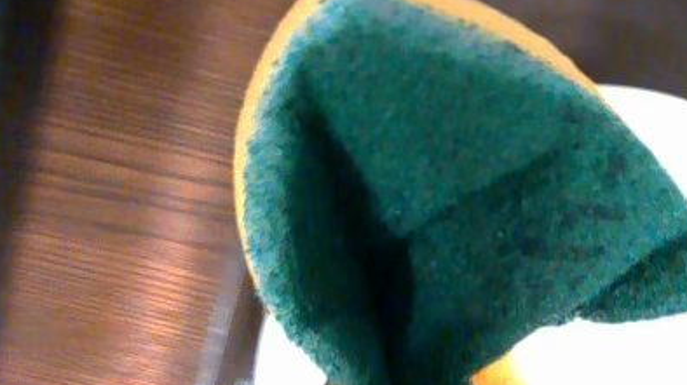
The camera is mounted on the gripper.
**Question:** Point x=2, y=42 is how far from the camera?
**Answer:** Approx. 17.8 cm.

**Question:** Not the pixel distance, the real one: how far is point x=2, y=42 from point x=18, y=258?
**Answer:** Approx. 6.8 cm.

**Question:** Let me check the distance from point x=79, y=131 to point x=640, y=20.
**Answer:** Approx. 18.0 cm.

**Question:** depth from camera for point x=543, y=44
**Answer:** Approx. 16.9 cm.

